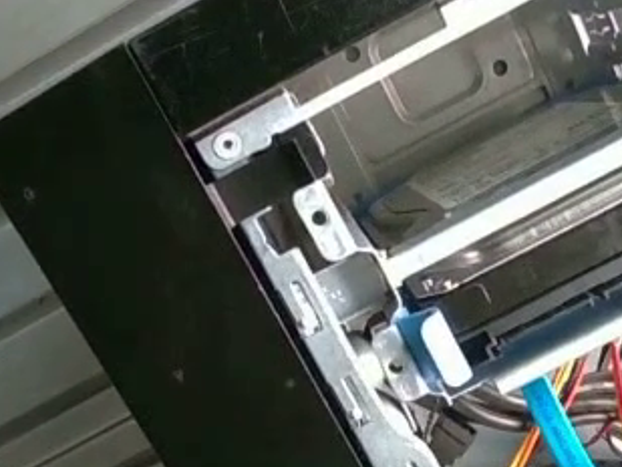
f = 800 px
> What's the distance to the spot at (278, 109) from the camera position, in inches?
5.9 in
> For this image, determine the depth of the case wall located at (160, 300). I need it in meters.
0.149 m
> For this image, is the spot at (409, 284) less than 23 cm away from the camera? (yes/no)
Yes
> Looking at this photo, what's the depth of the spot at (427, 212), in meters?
0.235 m
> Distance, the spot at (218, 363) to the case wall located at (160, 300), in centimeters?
1.6 cm
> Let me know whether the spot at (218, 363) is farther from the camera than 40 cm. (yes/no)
No
